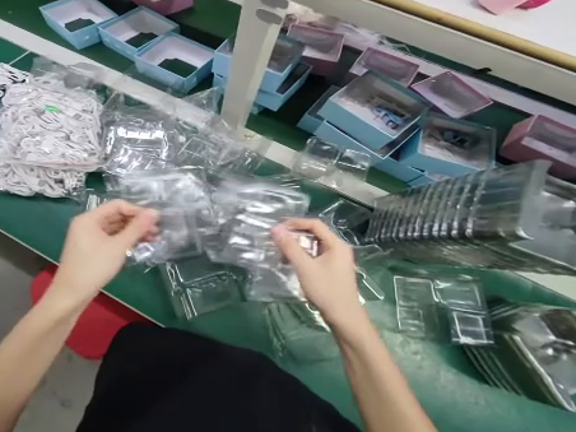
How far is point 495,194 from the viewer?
487mm

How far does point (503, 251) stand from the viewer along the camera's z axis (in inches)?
19.81

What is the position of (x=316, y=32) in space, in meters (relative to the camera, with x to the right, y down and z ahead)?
(0.074, -0.552, 0.842)

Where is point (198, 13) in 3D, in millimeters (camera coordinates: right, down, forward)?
(-212, -656, 847)

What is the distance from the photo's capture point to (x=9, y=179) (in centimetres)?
62.6

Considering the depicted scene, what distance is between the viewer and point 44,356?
34.6 cm

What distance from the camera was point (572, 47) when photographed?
37.6 cm

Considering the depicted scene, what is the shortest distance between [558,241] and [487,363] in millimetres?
344

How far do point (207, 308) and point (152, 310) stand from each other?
8.9 centimetres

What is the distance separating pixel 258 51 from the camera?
455 millimetres

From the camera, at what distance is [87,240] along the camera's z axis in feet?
1.143

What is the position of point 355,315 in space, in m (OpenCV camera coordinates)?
(0.052, 0.107, 0.410)

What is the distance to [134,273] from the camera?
693 mm

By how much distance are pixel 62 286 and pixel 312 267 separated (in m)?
0.220

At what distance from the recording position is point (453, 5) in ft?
1.176

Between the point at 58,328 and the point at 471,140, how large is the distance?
29.86 inches
